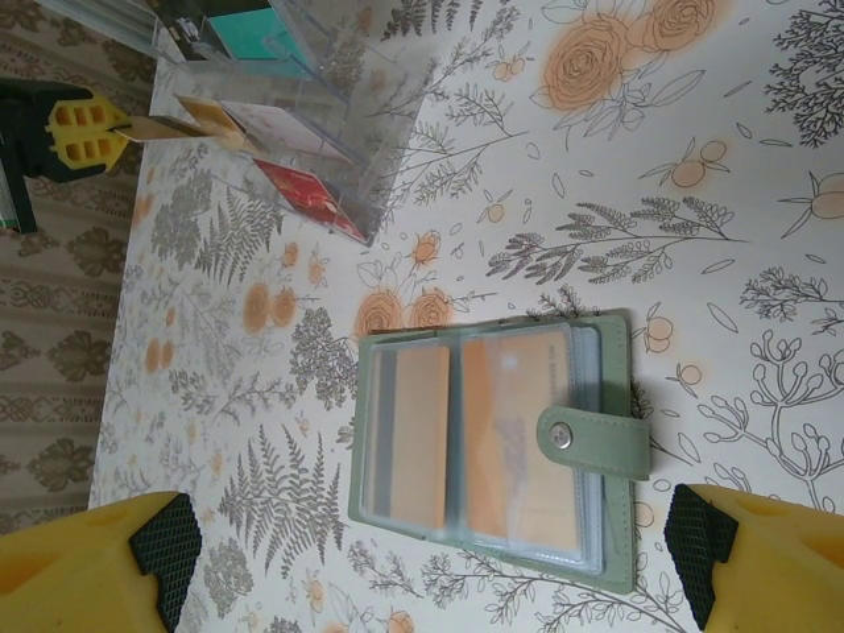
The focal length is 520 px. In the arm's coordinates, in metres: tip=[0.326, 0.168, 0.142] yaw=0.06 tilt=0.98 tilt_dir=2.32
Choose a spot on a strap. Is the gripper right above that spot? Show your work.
Strap: pixel (599, 442)
Spot straight below the gripper: (675, 476)
Error right in the image ~ -0.017 m
Error up in the image ~ 0.012 m
Image right, in the arm's axes = (cos(yaw), sin(yaw)) = (cos(0.06), sin(0.06)) = (0.998, 0.060)
Image up, in the arm's axes = (-sin(yaw), cos(yaw)) = (-0.060, 0.998)
Move = error right * image right + error up * image up = -0.017 * (0.998, 0.060) + 0.012 * (-0.060, 0.998) = (-0.018, 0.011) m
Target = tip + move = (0.326, 0.168) + (-0.018, 0.011) = (0.308, 0.179) m
Length of the move = sqrt((-0.018)**2 + 0.011**2) = 0.021 m
Lined up (within 0.02 m)? 0.021 >= 0.02, so no
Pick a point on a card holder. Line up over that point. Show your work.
Card holder: pixel (464, 462)
Spot straight below the gripper: (675, 476)
Error right in the image ~ -0.087 m
Error up in the image ~ 0.005 m
Image right, in the arm's axes = (cos(yaw), sin(yaw)) = (cos(0.06), sin(0.06)) = (0.998, 0.060)
Image up, in the arm's axes = (-sin(yaw), cos(yaw)) = (-0.060, 0.998)
Move = error right * image right + error up * image up = -0.087 * (0.998, 0.060) + 0.005 * (-0.060, 0.998) = (-0.087, 0.000) m
Target = tip + move = (0.326, 0.168) + (-0.087, 0.000) = (0.239, 0.168) m
Length of the move = sqrt((-0.087)**2 + 0.000**2) = 0.087 m
Lined up before the move (within 0.02 m)? 0.087 >= 0.02, so no
